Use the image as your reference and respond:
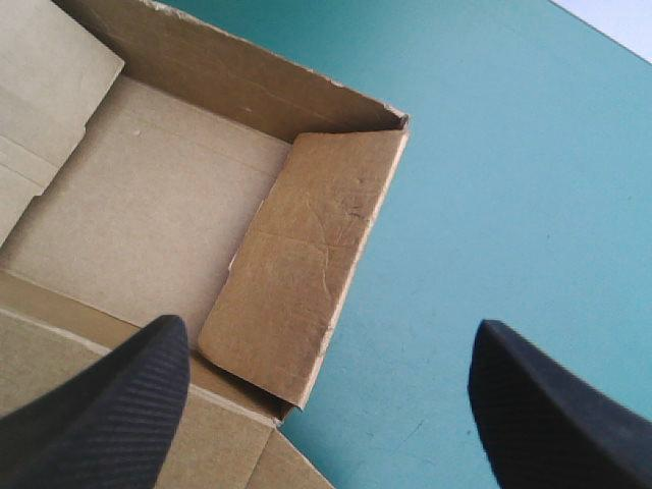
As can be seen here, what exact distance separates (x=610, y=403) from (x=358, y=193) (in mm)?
234

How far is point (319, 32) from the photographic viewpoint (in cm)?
45.0

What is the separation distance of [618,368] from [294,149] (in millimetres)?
311

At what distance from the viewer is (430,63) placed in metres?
0.456

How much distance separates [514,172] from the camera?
1.436 feet

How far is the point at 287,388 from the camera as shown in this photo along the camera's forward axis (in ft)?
0.896

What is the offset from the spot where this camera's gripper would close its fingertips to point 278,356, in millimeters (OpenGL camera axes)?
(-28, -46, -167)

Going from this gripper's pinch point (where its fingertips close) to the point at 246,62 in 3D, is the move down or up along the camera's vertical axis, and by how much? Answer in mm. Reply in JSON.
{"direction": "up", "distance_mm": 132}

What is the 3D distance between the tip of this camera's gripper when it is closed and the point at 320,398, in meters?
0.269

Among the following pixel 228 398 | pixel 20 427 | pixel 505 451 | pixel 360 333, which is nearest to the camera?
pixel 20 427

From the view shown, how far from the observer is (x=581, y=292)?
1.367ft

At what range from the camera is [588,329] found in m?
0.409

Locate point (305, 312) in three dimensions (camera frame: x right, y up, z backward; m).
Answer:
(-0.012, -0.053, -0.292)

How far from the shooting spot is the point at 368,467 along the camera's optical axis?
1.194 feet

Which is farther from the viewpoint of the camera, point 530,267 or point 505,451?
point 530,267

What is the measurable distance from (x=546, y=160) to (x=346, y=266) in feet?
0.830

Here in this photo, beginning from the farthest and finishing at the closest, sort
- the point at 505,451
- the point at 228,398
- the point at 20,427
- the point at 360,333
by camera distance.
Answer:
the point at 360,333 > the point at 228,398 > the point at 505,451 > the point at 20,427

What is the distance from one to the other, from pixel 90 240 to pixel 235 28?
21.7cm

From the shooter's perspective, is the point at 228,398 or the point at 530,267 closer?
the point at 228,398

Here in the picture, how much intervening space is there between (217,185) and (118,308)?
11.6cm

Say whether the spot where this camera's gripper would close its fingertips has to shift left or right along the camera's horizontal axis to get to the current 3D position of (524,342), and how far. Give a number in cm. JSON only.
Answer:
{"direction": "right", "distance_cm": 4.1}

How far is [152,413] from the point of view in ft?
0.328

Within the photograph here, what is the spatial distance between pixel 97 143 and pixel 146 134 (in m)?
0.037

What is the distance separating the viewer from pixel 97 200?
384 millimetres

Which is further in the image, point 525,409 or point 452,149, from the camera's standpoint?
point 452,149

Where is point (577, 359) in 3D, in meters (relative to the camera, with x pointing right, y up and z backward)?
(0.200, -0.110, -0.402)

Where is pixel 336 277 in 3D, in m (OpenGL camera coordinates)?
(0.007, -0.033, -0.288)
